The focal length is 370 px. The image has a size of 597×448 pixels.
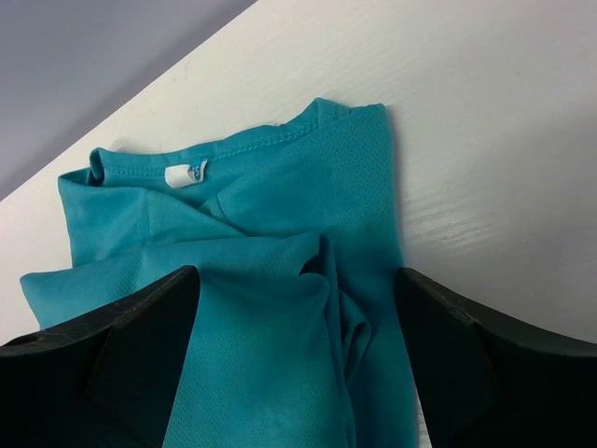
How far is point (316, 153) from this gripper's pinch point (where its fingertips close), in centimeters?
5.0

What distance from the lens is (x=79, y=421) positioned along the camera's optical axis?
0.071 meters

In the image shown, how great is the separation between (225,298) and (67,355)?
0.292 ft

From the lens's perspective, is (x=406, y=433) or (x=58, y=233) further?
(x=58, y=233)

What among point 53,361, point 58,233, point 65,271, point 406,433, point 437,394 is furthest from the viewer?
point 58,233

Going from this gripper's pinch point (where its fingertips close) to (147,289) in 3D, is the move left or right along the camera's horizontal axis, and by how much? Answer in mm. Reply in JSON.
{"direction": "left", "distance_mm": 43}

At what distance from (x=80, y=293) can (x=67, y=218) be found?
7.0cm

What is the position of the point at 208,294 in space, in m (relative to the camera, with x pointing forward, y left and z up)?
(0.158, 0.038, -0.031)

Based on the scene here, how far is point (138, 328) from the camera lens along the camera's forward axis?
9.5 centimetres

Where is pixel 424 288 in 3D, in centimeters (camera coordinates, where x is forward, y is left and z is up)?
(11.1, -3.9, -2.0)

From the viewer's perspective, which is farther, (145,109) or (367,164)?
(145,109)

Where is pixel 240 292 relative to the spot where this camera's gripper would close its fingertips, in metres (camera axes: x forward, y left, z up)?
(0.003, 0.020, -0.010)

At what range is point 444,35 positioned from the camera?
0.482 feet

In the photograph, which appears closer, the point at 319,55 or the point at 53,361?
the point at 53,361

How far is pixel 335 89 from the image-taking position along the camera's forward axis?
170 millimetres

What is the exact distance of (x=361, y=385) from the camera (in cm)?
15.1

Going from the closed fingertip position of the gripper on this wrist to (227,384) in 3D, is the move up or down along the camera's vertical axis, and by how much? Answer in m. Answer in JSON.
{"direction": "down", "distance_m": 0.051}

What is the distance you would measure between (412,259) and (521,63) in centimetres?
8.4

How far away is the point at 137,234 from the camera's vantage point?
21.3 cm

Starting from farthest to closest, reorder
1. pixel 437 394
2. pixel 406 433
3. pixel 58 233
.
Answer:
pixel 58 233, pixel 406 433, pixel 437 394

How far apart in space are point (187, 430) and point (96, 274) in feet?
0.306

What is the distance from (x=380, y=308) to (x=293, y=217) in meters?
0.053

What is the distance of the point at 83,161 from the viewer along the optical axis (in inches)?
10.32

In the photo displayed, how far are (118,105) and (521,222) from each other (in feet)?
0.810

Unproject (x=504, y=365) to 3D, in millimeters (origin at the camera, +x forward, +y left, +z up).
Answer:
(67, -38, -26)

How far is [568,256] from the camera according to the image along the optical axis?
0.127 m

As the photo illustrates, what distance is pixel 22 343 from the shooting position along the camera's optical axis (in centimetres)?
7.2
